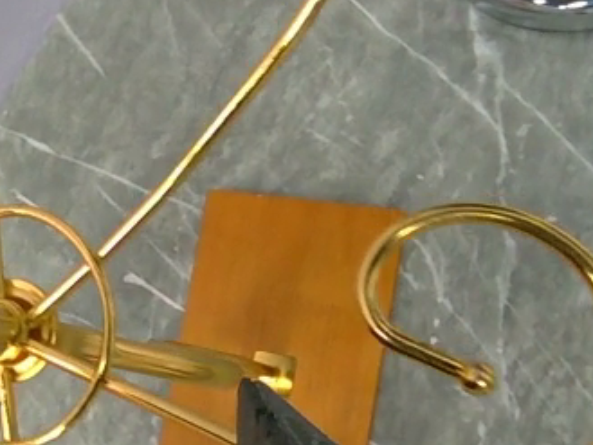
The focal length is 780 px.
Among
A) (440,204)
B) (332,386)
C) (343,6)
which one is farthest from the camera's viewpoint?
(343,6)

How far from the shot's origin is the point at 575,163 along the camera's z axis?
1.575ft

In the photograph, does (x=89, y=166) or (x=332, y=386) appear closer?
(x=332, y=386)

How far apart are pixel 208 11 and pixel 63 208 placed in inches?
6.48

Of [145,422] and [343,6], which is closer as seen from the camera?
[145,422]

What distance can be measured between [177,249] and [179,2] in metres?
0.172

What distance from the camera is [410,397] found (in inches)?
18.20

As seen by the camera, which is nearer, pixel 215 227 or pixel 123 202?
pixel 215 227

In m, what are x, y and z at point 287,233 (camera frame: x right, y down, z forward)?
(-0.007, 0.007, 0.474)

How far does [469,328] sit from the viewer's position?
46.7cm

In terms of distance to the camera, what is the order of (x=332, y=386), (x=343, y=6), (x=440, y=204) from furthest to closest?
(x=343, y=6), (x=440, y=204), (x=332, y=386)

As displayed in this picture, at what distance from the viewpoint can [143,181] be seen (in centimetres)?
51.8

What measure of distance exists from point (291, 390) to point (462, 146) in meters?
0.176

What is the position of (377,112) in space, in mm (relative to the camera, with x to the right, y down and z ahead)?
(47, -66, 504)

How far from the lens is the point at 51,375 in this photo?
0.498m

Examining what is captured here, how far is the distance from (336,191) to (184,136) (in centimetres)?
10.8

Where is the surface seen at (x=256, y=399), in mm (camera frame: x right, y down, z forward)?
(-7, 29, 129)

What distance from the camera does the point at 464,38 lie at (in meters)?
0.507

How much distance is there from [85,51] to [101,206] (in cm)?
11.5

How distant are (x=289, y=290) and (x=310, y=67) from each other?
148mm

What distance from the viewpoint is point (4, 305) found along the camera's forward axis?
0.170 m

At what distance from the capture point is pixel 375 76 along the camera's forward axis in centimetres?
51.0

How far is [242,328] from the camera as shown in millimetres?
466
